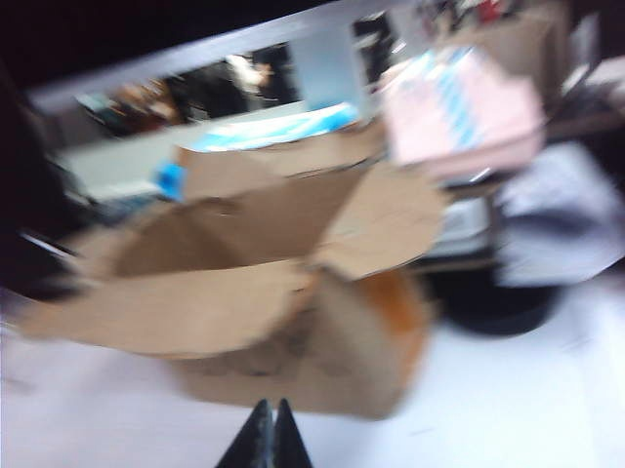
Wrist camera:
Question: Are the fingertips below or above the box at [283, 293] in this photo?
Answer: The fingertips appear below the box at [283, 293] in the photo.

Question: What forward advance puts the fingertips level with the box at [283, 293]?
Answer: The box at [283, 293]: 4.3 inches.

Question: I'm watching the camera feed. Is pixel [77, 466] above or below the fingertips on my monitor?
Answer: Pixel [77, 466] appears below the fingertips in the 2D image.

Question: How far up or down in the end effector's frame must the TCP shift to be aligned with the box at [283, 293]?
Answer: The gripper should go 2.3 inches down.

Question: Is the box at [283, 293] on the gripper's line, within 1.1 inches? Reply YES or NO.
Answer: NO

